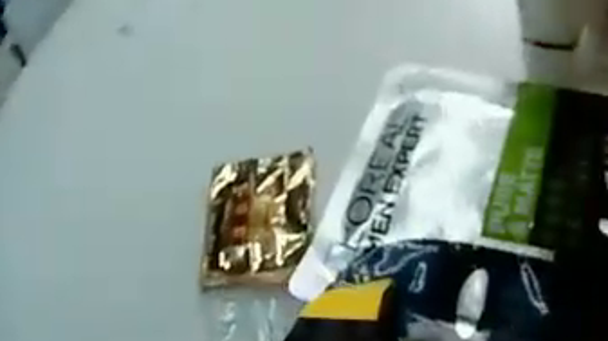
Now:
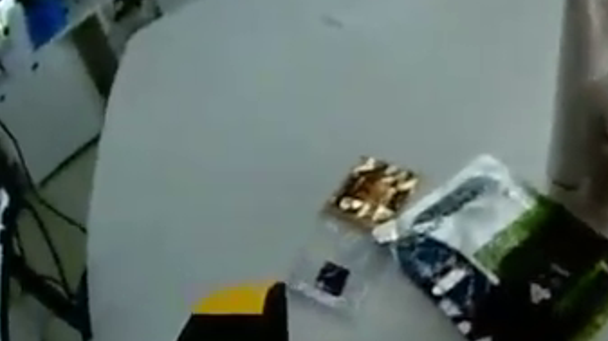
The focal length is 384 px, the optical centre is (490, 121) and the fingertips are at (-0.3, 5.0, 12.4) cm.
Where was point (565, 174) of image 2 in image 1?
[559, 25]
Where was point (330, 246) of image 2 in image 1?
out of view
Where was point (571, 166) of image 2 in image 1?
[567, 12]
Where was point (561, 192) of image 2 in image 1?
[554, 59]
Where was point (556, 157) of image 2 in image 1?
[544, 6]
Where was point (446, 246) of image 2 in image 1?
[421, 244]
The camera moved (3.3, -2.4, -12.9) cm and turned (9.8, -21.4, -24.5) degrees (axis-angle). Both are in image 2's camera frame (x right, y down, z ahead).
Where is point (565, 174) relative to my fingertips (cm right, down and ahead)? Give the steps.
Match in image 1: (559, 25)
Lens distortion: small
With the camera's turn undone = (559, 25) rotated by (-9.8, 21.4, 24.5) degrees = (745, 157)
Parallax in x = 745 - 565 = 180 px
Pixels from centre = 745 - 490 = 255 px
Depth = (focal length × move right - pixels from centre × move ahead) / parallax = (384 × 3.3 - 255 × (-12.9)) / 180 = (1267.2 - (-3289.5)) / 180 = 4556.7 / 180 = 25.3 cm
Right of the camera ≈ 5.1 cm
Down from the camera ≈ 3.5 cm
Offset = (right, down, depth) - fingertips = (5.1, 3.5, 25.3) - (-0.3, 5.0, 12.4) = (5.4, -1.5, 12.9) cm
Between the fingers? no
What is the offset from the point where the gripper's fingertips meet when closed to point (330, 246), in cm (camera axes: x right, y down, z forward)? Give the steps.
Match in image 1: out of view, so can't triangulate
Depth ≈ 25.8 cm
Right of the camera ≈ -11.9 cm
Down from the camera ≈ 9.3 cm
Offset = (right, down, depth) - fingertips = (-11.9, 9.3, 25.8) - (-0.3, 5.0, 12.4) = (-11.6, 4.3, 13.4) cm
Between the fingers? no
